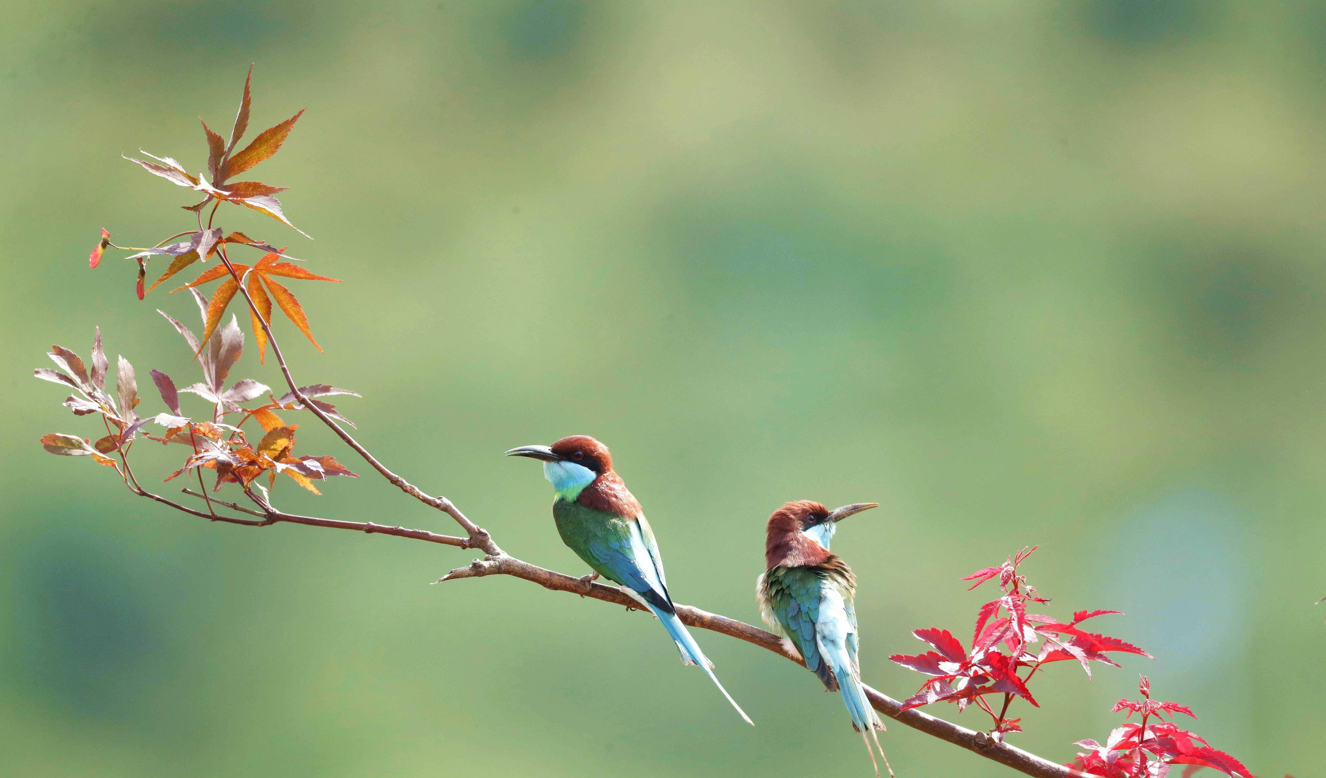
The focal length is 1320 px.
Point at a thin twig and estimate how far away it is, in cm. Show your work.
Pixel: (337, 524)
Opposite edges: (180, 489), (467, 542)
Apparent size = sqrt((467 - 180)**2 + (542 - 489)**2) = 292 px
Actual size ~ 16.7 cm
Distance = focal length * actual size / apparent size = 1320 * 16.7 / 292 = 75.5 cm
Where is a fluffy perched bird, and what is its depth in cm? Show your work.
Pixel: (613, 533)
Opposite edges: (552, 446), (751, 724)
Apparent size = sqrt((751 - 552)**2 + (724 - 446)**2) = 342 px
Actual size ~ 24.8 cm
Distance = focal length * actual size / apparent size = 1320 * 24.8 / 342 = 95.7 cm
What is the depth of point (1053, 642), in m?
0.739
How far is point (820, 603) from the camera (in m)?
0.903
